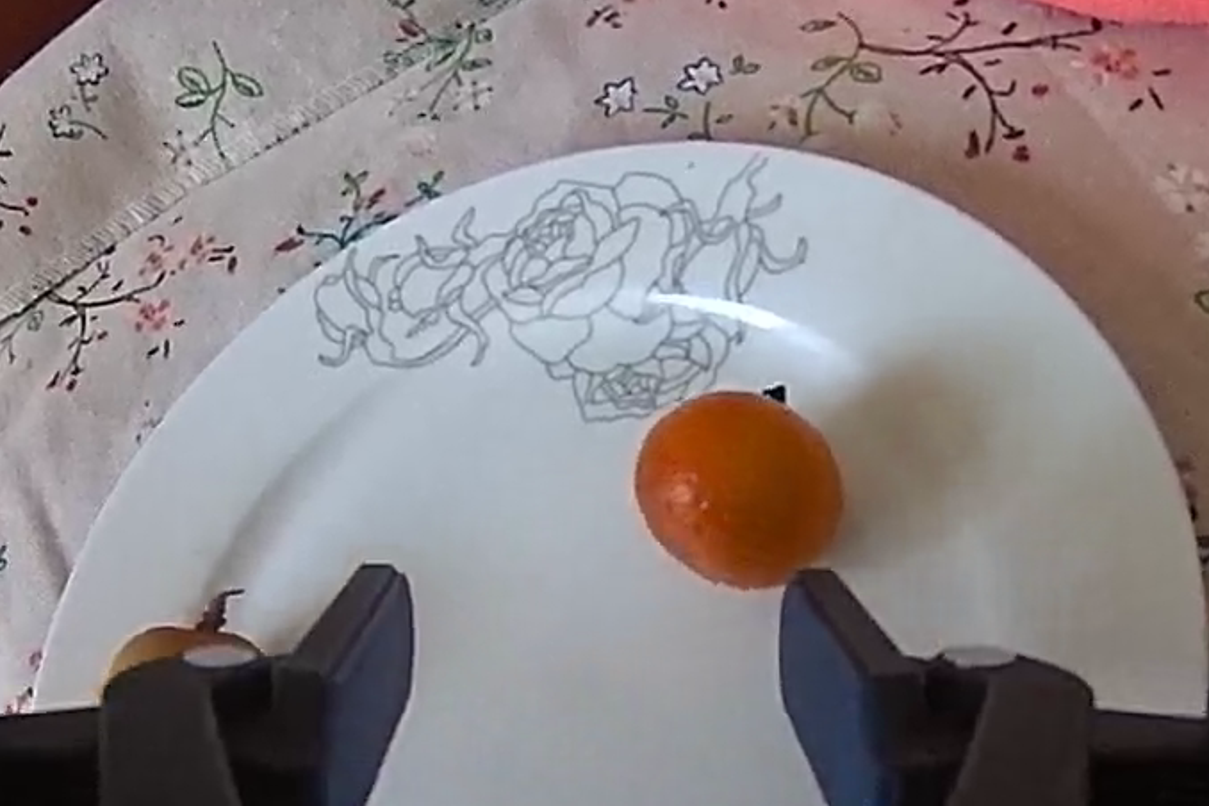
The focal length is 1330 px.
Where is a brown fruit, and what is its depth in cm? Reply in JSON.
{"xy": [737, 484], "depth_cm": 18.8}
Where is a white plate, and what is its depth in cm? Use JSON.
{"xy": [598, 781], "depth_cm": 19.5}
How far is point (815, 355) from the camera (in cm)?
22.1
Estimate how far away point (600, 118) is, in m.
0.284
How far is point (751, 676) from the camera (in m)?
0.195
